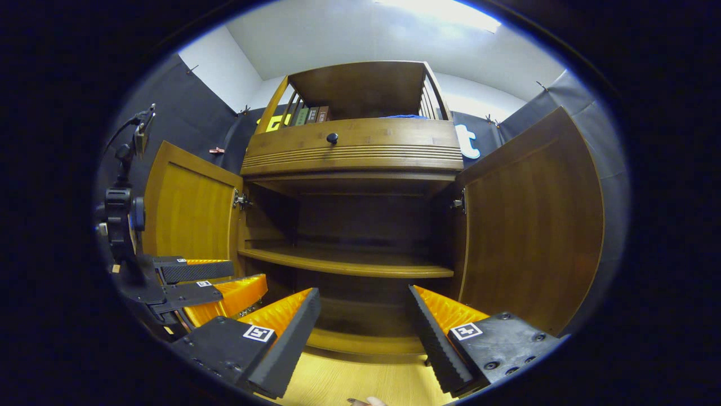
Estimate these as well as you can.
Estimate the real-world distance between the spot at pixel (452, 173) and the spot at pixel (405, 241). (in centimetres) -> about 38.1 centimetres
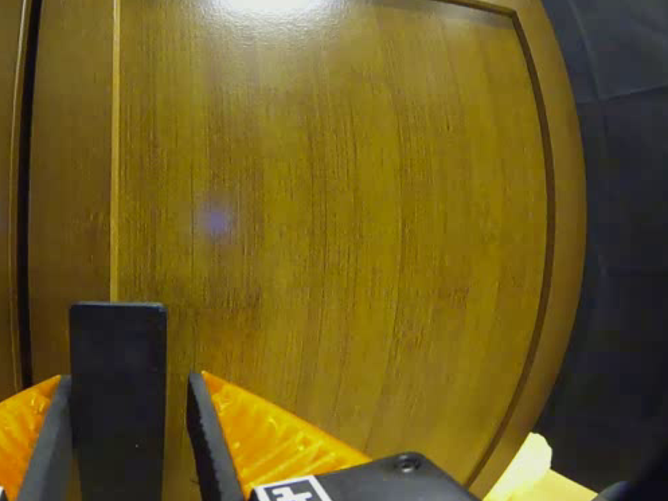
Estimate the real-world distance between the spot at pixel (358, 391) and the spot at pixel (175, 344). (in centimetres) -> about 8.4 centimetres
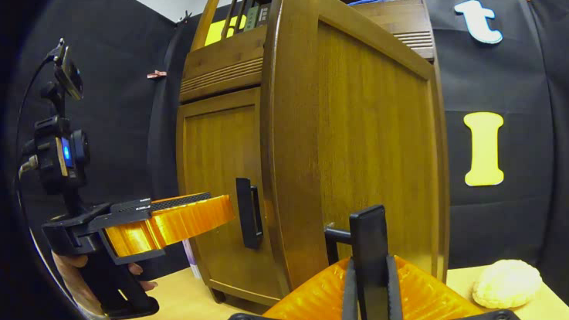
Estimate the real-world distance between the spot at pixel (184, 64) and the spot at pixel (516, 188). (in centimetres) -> about 167.9 centimetres
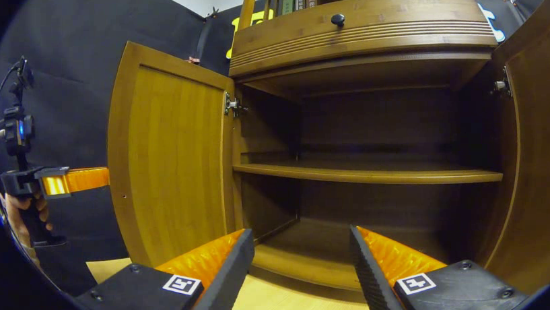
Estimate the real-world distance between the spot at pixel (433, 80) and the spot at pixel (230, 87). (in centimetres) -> about 48.2 centimetres
